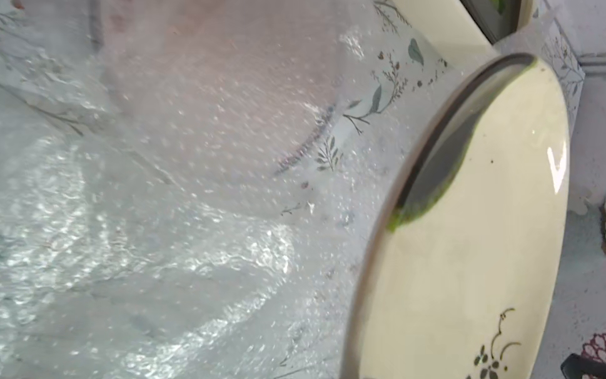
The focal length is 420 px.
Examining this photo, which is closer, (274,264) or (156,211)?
(156,211)

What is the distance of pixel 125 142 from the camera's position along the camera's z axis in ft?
0.822

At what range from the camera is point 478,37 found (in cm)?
36.3

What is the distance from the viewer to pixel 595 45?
0.696 m

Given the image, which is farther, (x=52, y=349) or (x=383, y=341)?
(x=52, y=349)

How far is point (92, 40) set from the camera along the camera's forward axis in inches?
9.17

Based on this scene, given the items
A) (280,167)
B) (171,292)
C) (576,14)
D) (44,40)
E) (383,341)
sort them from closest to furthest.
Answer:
(383,341), (44,40), (171,292), (280,167), (576,14)

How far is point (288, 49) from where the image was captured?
0.996 feet

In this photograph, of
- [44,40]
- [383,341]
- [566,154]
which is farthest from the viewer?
[44,40]

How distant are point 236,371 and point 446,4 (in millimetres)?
318

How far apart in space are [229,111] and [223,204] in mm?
58

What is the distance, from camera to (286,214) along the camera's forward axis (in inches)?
12.82

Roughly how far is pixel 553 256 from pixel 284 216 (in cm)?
19.7

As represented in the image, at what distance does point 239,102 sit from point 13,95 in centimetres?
11.8

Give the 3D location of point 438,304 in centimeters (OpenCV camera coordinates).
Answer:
(4.5, 3.5, 13.5)

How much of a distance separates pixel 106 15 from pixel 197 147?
8.3 cm

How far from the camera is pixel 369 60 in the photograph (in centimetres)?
35.5

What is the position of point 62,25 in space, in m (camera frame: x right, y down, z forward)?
(-0.119, -0.078, 0.224)

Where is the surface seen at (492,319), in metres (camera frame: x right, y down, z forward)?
(0.076, 0.049, 0.162)

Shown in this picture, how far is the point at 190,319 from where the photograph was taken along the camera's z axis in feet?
0.958

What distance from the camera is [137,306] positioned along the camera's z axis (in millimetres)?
270

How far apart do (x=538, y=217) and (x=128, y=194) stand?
0.215 m

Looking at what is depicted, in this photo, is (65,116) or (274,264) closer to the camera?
(65,116)
